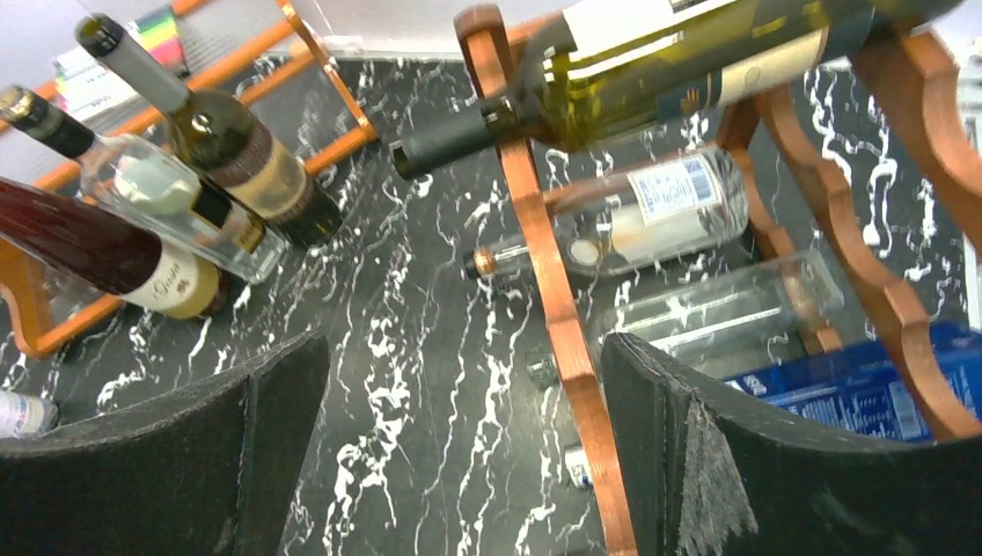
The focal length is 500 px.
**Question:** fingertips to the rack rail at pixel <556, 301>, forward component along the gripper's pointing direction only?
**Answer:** 7.2 centimeters

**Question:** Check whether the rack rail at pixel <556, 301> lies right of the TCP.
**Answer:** yes

